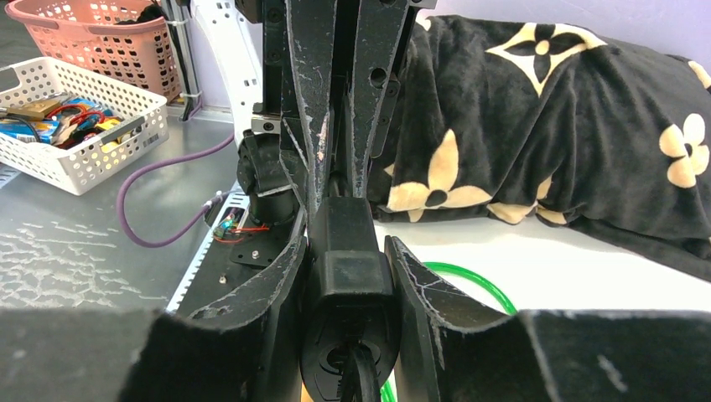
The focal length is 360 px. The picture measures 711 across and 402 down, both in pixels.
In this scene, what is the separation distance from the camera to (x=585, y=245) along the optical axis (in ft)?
1.859

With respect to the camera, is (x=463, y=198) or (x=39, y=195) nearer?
(x=463, y=198)

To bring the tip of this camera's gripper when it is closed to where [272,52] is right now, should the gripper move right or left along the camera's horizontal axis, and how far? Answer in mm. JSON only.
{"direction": "left", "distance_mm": 37}

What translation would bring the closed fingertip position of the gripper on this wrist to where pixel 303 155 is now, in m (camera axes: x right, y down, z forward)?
(-0.023, -0.040, 0.030)

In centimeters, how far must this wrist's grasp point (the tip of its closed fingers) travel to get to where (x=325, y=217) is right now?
3.3

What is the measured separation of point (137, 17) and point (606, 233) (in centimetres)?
100.6

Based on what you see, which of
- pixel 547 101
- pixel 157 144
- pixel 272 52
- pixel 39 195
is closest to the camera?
pixel 272 52

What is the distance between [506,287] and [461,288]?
6.4cm

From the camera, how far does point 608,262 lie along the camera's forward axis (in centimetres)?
54.4

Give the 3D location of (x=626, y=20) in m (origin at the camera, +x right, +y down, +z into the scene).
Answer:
(0.466, -0.311, 0.613)

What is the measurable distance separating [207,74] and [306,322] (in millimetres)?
761

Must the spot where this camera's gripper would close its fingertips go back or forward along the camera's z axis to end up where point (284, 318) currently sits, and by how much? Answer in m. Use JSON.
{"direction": "back", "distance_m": 0.061}

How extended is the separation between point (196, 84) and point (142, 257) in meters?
0.420

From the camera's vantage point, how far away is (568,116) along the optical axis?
19.13 inches

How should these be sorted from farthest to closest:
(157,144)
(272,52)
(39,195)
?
(157,144), (39,195), (272,52)

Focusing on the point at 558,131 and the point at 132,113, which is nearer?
the point at 558,131

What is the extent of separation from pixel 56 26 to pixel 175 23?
0.676ft

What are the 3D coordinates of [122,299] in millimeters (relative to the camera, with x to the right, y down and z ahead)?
(-275, 116, 428)

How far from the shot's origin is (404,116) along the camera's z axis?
1.620 feet

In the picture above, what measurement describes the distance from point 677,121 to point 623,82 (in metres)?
0.094

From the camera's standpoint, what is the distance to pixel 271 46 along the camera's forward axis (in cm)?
16.8

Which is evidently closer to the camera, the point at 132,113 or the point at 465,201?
the point at 465,201

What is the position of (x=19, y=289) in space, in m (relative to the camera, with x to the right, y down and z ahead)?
(-0.396, 0.103, 0.427)

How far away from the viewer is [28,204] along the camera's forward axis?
0.529 meters

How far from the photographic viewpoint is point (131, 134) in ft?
1.945

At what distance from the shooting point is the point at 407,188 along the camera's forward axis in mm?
495

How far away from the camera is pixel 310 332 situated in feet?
0.325
